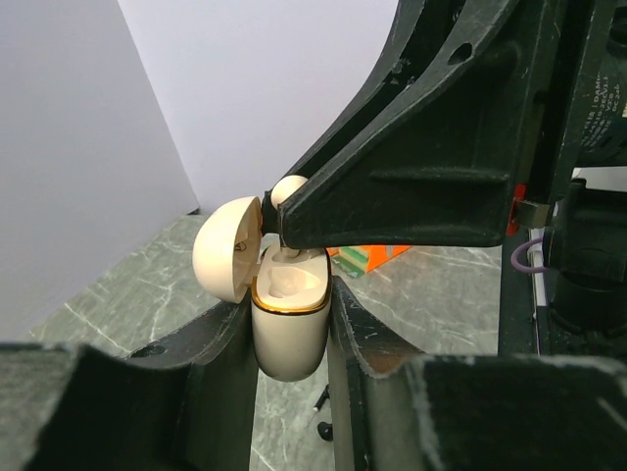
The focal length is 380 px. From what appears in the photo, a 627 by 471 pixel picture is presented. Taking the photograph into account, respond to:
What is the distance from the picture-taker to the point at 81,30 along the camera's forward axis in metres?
0.677

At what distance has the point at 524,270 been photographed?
1.599 ft

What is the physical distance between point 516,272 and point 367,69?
15.16 inches

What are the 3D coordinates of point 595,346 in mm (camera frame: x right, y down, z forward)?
(271, 104, 363)

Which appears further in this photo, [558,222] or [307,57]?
[307,57]

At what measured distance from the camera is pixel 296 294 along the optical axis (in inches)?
4.16

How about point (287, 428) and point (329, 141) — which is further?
point (287, 428)

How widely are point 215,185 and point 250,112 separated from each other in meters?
0.220

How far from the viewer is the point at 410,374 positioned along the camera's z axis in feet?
0.124

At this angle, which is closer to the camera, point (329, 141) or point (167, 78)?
point (329, 141)

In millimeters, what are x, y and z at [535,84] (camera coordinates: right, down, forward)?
(70, -48, 119)

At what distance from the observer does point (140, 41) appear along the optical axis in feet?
2.502

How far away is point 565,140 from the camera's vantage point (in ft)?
0.422

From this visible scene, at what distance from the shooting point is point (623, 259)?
304 mm

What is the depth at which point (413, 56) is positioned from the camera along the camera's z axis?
14.8cm

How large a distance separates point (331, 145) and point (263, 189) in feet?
2.350

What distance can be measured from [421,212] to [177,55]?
0.767 metres

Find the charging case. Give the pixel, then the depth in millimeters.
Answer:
[289,330], 100 millimeters
